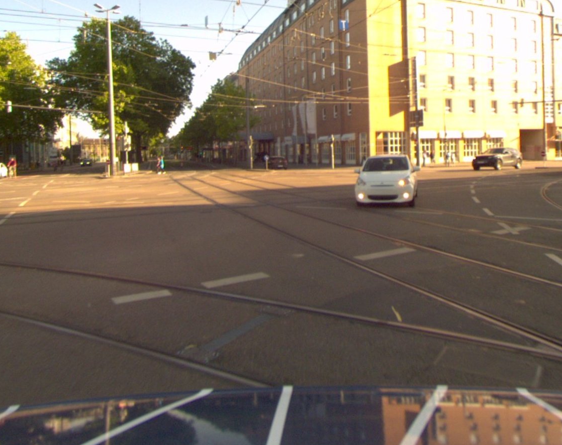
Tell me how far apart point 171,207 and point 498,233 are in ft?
33.1

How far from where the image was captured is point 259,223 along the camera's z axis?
37.3ft

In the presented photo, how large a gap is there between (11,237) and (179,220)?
12.4 ft

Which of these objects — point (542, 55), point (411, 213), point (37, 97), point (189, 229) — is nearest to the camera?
point (189, 229)

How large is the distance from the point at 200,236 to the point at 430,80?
4973cm

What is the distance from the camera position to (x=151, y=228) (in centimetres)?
1079

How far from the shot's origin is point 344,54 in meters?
53.8

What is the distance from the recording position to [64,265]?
7.51 m

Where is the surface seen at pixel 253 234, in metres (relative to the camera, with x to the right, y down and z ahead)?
(-0.56, 0.22, 9.71)

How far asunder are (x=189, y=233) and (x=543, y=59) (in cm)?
6629

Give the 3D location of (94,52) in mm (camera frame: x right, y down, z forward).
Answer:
(-26018, -23647, 61646)

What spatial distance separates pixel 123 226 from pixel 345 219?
5483mm

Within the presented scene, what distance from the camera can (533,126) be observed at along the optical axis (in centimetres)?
6005

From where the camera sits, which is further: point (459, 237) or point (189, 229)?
point (189, 229)

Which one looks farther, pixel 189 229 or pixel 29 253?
pixel 189 229

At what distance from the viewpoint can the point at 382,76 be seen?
49393 millimetres

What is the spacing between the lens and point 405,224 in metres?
10.5

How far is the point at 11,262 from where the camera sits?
310 inches

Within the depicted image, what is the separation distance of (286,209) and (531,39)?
201ft

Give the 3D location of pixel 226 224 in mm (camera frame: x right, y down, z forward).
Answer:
(-1323, -2, 11302)

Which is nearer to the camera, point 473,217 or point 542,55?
point 473,217

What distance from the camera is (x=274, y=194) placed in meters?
18.4

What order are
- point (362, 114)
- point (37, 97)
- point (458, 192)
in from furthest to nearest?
point (37, 97) > point (362, 114) > point (458, 192)
